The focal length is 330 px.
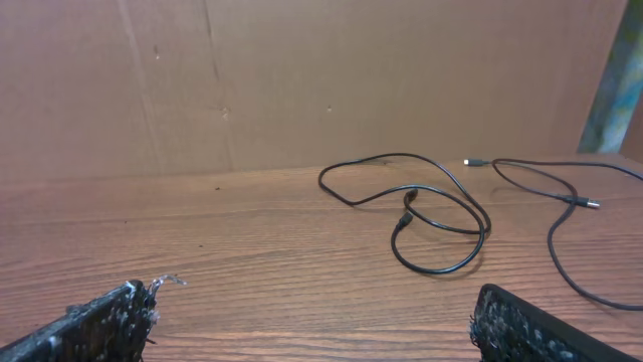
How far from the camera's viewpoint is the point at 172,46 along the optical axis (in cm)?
55.3

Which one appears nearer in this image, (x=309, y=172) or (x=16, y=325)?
(x=16, y=325)

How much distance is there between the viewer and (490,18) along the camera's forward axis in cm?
52.9

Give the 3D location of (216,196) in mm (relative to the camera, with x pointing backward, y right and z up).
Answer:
(-552, -173, -29)

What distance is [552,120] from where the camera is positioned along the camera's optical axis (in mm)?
598

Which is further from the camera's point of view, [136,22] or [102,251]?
[136,22]

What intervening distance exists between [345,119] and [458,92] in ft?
0.68

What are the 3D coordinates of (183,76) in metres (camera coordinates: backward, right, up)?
(-0.574, -0.239, 0.181)

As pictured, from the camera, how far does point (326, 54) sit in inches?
21.92

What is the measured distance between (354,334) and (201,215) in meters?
0.30

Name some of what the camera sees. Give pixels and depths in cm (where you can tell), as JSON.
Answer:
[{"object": "looped cord", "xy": [436, 270]}, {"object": "brown cardboard wall", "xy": [300, 81], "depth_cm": 57.6}]

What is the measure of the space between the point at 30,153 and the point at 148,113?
26.4 centimetres

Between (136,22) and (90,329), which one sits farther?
(136,22)

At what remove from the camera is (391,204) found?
0.49m

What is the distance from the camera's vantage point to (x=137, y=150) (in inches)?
24.84

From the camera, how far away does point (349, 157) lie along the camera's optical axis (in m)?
0.64

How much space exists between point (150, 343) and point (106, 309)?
0.28 metres

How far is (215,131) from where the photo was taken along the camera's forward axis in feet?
2.02
